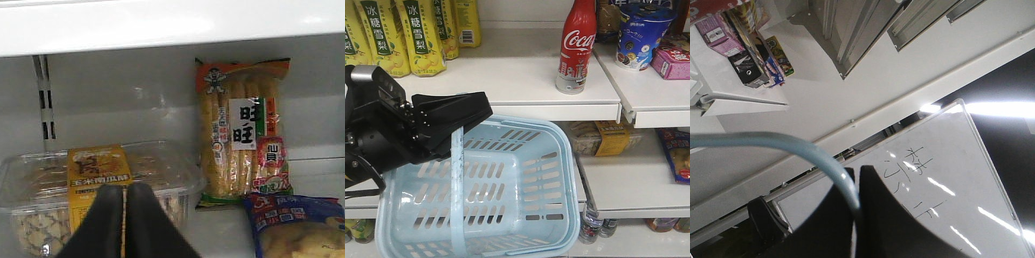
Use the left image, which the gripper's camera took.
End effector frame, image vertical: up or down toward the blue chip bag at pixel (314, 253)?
Down.
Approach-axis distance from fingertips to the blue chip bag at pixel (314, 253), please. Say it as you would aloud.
Twenty-five centimetres.
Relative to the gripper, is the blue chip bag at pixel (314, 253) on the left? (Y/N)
N.
